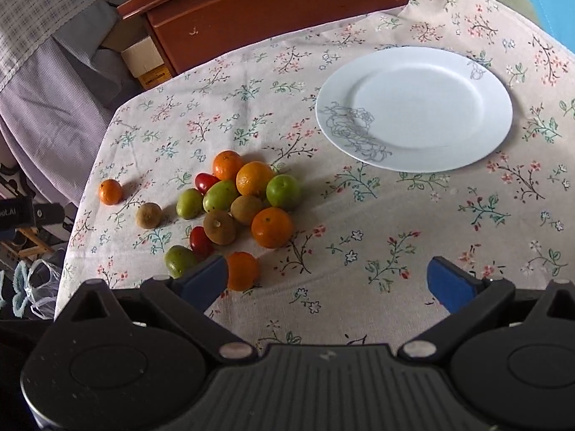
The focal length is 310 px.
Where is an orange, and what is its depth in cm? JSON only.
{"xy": [243, 271], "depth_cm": 21.6}
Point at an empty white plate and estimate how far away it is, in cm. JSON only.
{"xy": [415, 109], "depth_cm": 30.6}
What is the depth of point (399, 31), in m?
0.404
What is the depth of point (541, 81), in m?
0.247
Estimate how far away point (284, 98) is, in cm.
36.5
